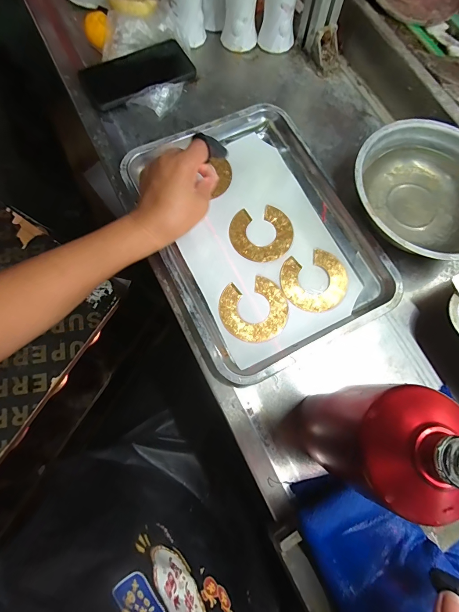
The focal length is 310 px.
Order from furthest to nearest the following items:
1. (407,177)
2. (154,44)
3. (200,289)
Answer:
1. (154,44)
2. (407,177)
3. (200,289)

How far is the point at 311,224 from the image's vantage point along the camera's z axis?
41.6 centimetres

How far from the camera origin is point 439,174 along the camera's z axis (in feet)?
1.40

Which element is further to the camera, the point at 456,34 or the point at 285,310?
the point at 456,34

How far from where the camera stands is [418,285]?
408 mm

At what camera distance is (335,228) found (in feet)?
1.36

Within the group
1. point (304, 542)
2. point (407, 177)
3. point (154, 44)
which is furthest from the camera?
point (154, 44)

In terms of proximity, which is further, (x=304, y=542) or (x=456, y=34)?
(x=456, y=34)

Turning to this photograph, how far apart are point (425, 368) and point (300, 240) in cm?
22.2

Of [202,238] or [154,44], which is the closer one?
[202,238]

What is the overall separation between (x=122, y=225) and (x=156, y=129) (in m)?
0.23

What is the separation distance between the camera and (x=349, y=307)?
1.260ft

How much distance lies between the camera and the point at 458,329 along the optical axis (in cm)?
33.2

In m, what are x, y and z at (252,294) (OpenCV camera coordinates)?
(0.030, -0.015, 0.386)

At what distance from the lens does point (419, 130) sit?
416mm

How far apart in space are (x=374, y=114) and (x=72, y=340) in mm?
605

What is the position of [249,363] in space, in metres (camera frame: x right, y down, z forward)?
(0.024, 0.067, 0.354)

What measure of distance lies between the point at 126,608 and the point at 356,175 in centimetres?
45.7

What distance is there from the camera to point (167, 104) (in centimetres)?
45.9

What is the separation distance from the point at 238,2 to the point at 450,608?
2.353 ft

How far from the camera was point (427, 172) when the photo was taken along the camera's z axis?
436 millimetres

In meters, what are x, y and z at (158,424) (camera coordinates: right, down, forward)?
(-0.107, 0.178, 0.459)

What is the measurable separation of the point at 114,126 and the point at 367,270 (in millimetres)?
415
